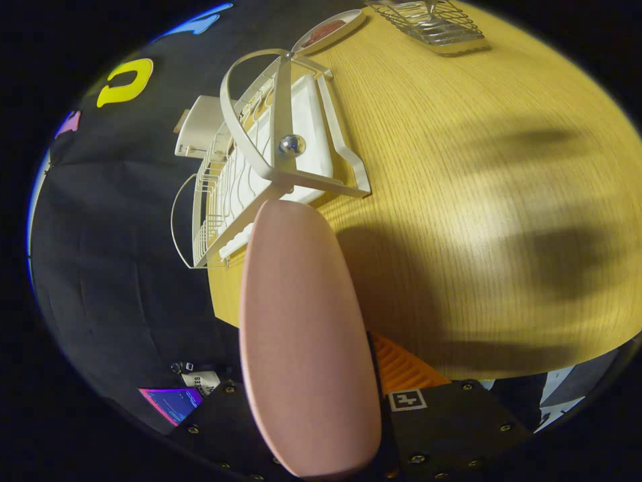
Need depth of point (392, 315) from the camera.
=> 0.144 m
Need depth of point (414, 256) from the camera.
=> 0.135 m
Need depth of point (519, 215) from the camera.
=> 0.081 m
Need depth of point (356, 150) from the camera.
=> 0.184 m
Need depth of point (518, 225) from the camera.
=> 0.082 m
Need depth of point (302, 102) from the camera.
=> 0.247 m
